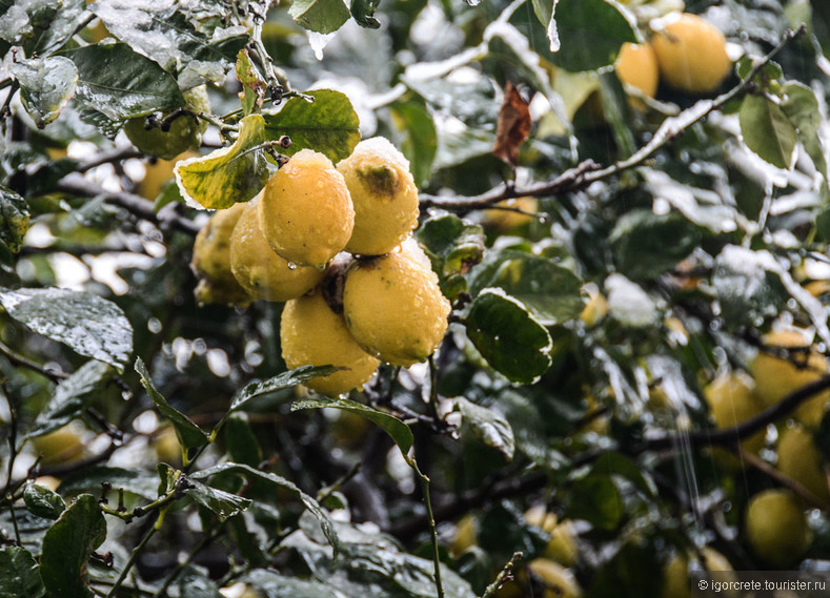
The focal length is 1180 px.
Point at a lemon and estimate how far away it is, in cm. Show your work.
Pixel: (395, 308)
Edge pixels: (364, 260), (426, 357)
Apparent span = sqrt((426 - 364)^2 + (357 - 260)^2) = 115 px
Physical span: about 7.3 cm
Depth = focal length * physical span / apparent span = 1180 * 7.3 / 115 = 74.9 cm
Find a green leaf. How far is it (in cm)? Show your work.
Pixel: (283, 486)
Edge pixels: (218, 465), (339, 540)
Apparent span = sqrt((339 - 218)^2 + (540 - 465)^2) = 142 px
Physical span: about 8.8 cm
Depth = focal length * physical span / apparent span = 1180 * 8.8 / 142 = 73.1 cm
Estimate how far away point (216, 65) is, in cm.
72.0
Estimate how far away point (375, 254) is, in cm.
75.5
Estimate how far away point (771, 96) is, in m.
0.889
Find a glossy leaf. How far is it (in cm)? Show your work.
Pixel: (123, 82)
Edge pixels: (64, 55), (184, 104)
Apparent span = sqrt((184 - 64)^2 + (104 - 55)^2) = 130 px
Physical span: about 8.0 cm
Depth = focal length * physical span / apparent span = 1180 * 8.0 / 130 = 72.6 cm
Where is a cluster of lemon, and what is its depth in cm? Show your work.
Pixel: (310, 267)
Edge pixels: (256, 198), (432, 351)
Apparent span = sqrt((432 - 256)^2 + (351 - 198)^2) = 233 px
Physical span: about 14.7 cm
Depth = focal length * physical span / apparent span = 1180 * 14.7 / 233 = 74.4 cm
